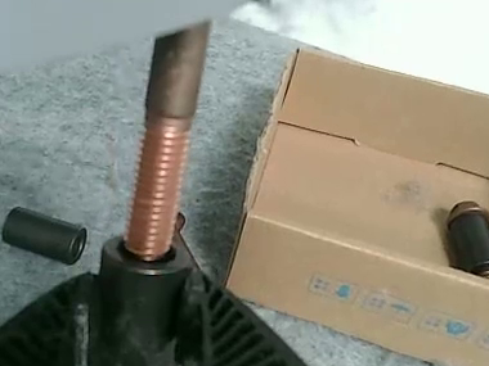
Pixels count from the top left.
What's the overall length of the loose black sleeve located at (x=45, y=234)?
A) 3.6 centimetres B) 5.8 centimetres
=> A)
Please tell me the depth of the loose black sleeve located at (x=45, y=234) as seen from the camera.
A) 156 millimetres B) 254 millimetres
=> B)
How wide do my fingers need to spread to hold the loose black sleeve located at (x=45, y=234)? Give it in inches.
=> 0.7 inches
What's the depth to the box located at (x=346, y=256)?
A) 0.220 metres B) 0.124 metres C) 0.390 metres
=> A)
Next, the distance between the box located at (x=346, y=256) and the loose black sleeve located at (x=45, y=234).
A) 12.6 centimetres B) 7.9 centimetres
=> A)
